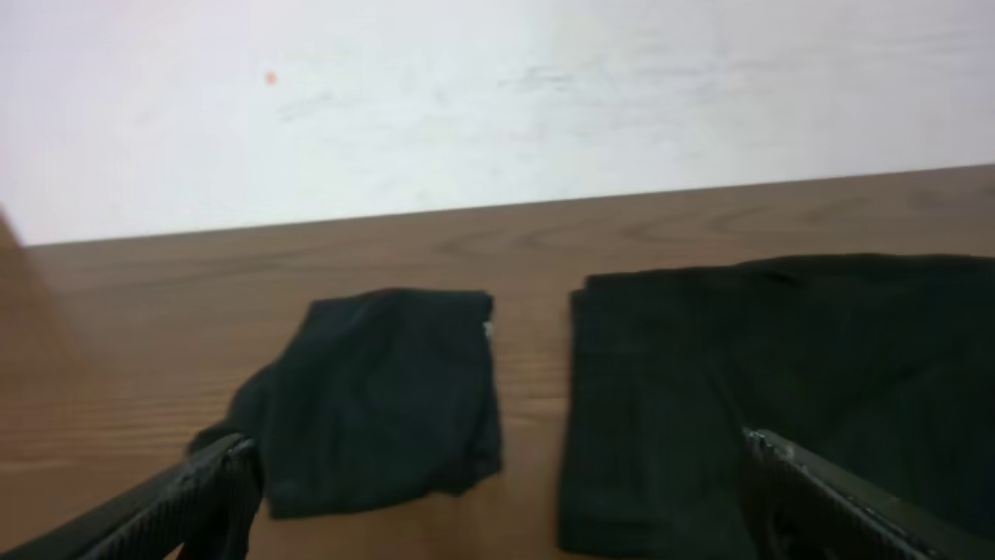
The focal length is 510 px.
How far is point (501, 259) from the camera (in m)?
0.498
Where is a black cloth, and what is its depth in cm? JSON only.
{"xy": [837, 344], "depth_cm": 34.7}
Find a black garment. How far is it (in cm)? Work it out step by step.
Location: (367, 411)
Opposite edges: (229, 414), (494, 388)
Size in pixels = sqrt((494 - 229)^2 + (414 - 388)^2) = 266 px
Physical size: about 16.9 cm
Distance from the camera = focal length * physical size / size in pixels = 510 * 16.9 / 266 = 32.4 cm
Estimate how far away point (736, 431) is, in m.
0.295
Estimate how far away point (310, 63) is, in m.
0.510
